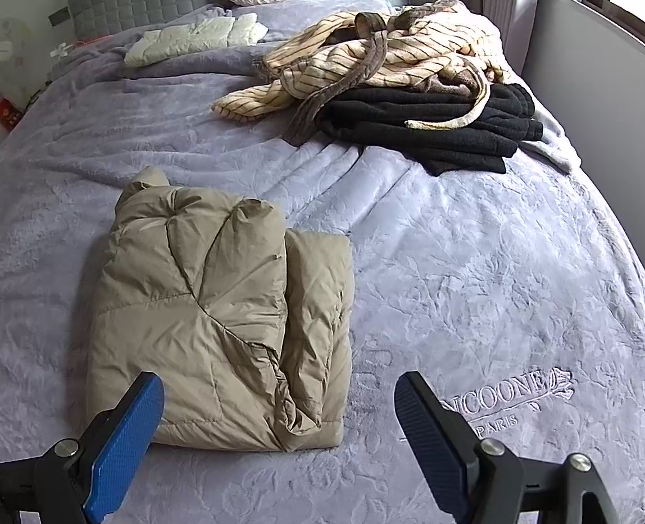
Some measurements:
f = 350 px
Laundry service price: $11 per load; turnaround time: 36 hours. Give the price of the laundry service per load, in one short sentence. The laundry service costs $11 per load.
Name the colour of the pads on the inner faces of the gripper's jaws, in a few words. Blue.
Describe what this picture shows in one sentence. A two-jawed gripper is held over a bed with a pale purple-grey cover, where a folded tan padded item lies in front of a dark folded pile topped with a striped cloth.
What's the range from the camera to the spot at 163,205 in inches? 15.5 inches
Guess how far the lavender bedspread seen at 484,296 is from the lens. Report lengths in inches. 16.3 inches
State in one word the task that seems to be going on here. Folding
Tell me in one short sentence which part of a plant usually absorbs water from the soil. The roots usually absorb water from the soil.
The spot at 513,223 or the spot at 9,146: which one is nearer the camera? the spot at 513,223
